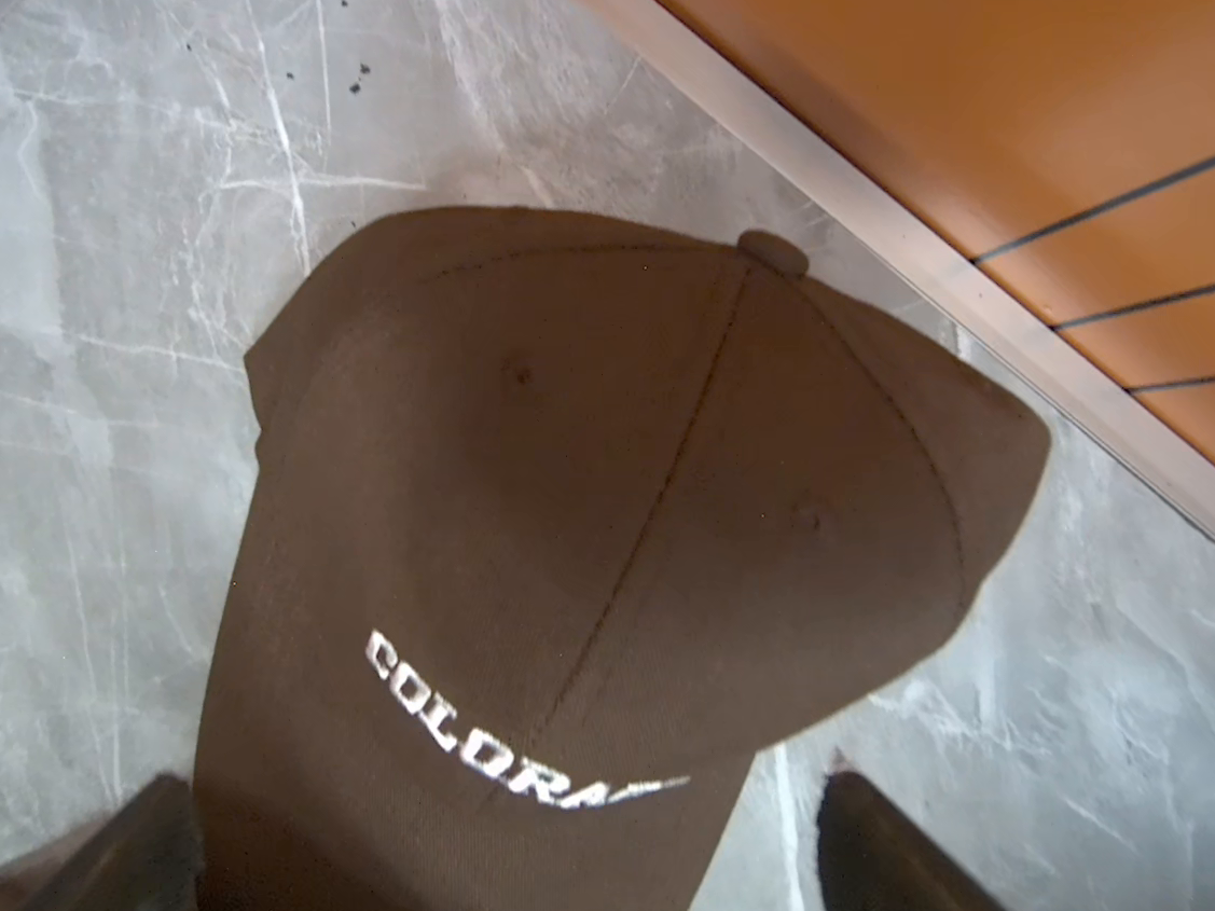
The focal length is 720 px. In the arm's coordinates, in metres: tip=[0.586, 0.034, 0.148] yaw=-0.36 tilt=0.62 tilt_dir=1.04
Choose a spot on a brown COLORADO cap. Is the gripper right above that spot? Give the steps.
Brown COLORADO cap: pixel (638, 495)
Spot straight below the gripper: (484, 716)
Gap right in the picture: about 0.026 m
Gap up in the picture: about 0.040 m
Picture right, in the arm's axes = (cos(yaw), sin(yaw)) = (cos(-0.36), sin(-0.36)) = (0.936, -0.352)
Picture up, in the arm's axes = (-sin(yaw), cos(yaw)) = (0.352, 0.936)
Move = gap right * picture right + gap up * picture up = 0.026 * (0.936, -0.352) + 0.040 * (0.352, 0.936) = (0.038, 0.028) m
Goal = tip + move = (0.586, 0.034) + (0.038, 0.028) = (0.624, 0.062) m
Distance to move = sqrt(0.038^2 + 0.028^2) = 0.047 m
Lined up (within 0.02 m)? 0.047 >= 0.02, so no
